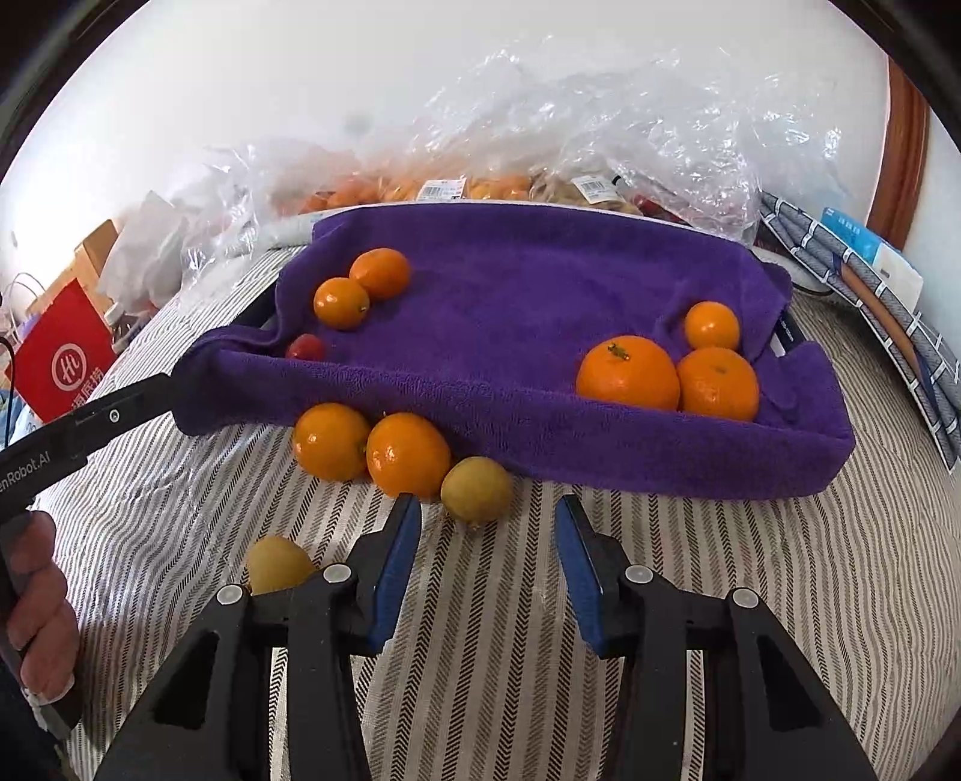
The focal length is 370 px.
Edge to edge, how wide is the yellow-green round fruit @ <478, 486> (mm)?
approximately 25 millimeters

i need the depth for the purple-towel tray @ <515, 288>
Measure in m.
approximately 0.231 meters

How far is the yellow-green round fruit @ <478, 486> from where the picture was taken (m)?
approximately 0.124 meters

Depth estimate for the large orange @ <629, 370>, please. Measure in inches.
approximately 5.0 inches

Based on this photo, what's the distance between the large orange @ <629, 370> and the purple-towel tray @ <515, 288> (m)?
approximately 0.126 meters

